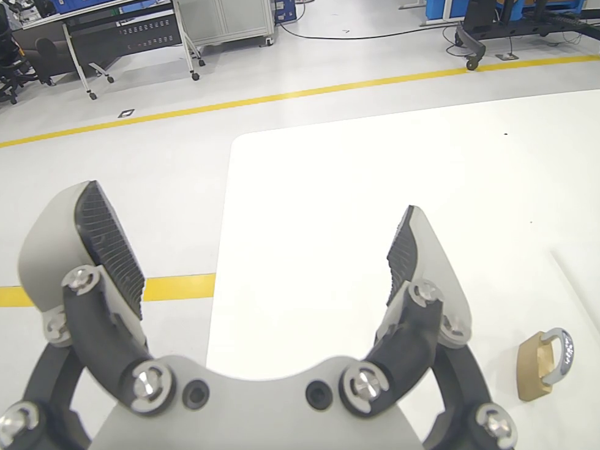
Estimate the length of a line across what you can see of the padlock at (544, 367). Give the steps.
True size: about 4.4 cm
Opposite edges: (544, 332), (544, 395)
Size in pixels = 395 - 332 = 63 px
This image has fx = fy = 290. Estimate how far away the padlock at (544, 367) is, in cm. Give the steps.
Depth = focal length * true size / size in pixels = 290 * 4.4 / 63 = 20.3 cm
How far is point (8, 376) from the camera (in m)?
0.97
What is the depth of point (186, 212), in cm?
143.8
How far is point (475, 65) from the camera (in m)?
1.95
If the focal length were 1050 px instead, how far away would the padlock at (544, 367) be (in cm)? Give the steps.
Depth = focal length * true size / size in pixels = 1050 * 4.4 / 63 = 73.3 cm
